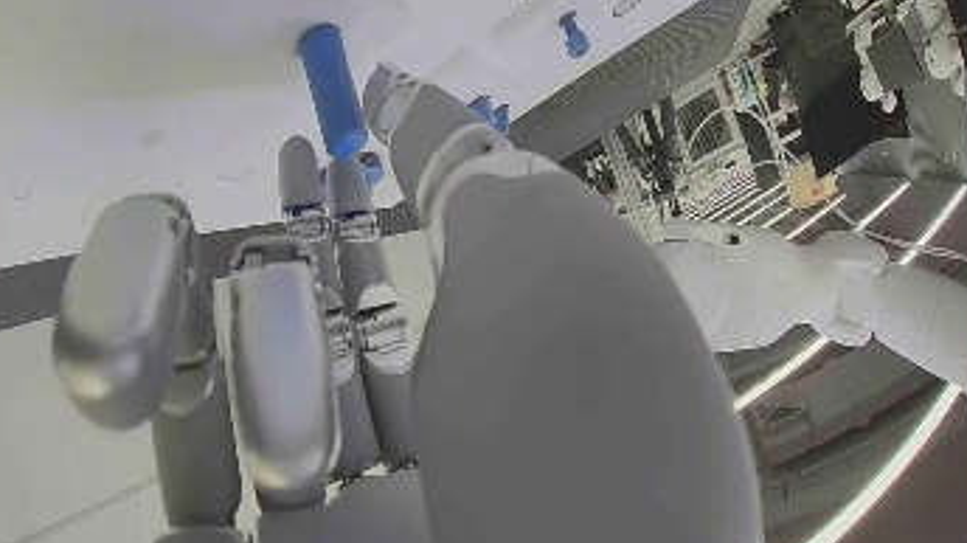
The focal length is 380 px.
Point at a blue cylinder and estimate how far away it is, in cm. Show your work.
Position in the image: (321, 46)
Edge pixels: (316, 25), (350, 155)
Apparent size = sqrt((350 - 316)^2 + (155 - 25)^2) = 134 px
Real size ≈ 4.3 cm
Depth = focal length * real size / apparent size = 380 * 4.3 / 134 = 12.2 cm
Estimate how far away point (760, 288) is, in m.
0.317
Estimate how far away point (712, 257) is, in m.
0.320
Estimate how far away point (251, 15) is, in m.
0.106
